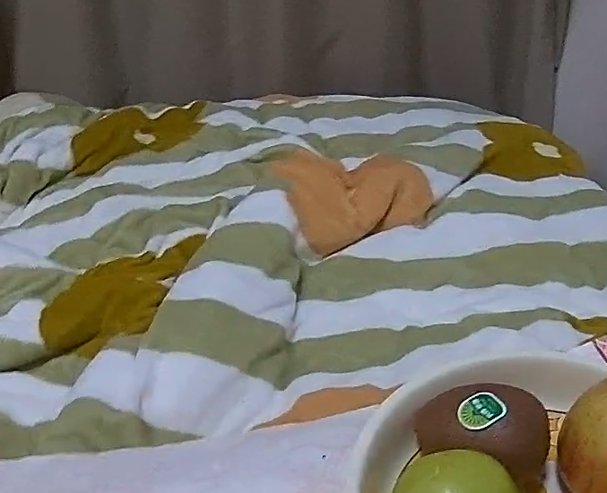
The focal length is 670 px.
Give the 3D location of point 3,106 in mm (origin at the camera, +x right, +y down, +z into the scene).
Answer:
(-574, -295, 1191)

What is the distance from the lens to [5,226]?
2.963ft

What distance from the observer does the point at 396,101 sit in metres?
1.269

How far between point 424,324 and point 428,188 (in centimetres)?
26.8

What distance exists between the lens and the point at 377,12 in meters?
1.341

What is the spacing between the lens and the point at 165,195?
3.023 ft

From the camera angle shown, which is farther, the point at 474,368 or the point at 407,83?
the point at 407,83

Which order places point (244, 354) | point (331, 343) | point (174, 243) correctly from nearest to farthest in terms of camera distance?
1. point (244, 354)
2. point (331, 343)
3. point (174, 243)

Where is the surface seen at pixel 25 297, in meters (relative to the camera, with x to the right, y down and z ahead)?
(-0.318, 0.046, 0.723)

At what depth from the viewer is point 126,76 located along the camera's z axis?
134.5 centimetres

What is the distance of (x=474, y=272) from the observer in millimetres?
779

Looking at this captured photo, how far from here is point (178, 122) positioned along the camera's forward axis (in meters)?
1.171

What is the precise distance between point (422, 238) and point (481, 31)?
0.749 m

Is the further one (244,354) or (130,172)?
(130,172)

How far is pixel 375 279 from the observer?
2.576 feet

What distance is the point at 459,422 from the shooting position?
0.284 meters

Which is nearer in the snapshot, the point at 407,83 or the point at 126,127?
the point at 126,127

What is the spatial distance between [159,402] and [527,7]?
1125mm

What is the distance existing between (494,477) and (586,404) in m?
0.066

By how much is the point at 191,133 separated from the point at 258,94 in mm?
340

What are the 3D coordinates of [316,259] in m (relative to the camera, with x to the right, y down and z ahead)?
(0.015, 0.016, 0.808)

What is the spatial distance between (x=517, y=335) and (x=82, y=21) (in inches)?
41.10

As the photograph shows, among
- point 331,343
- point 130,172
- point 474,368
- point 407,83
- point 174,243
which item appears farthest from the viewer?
point 407,83
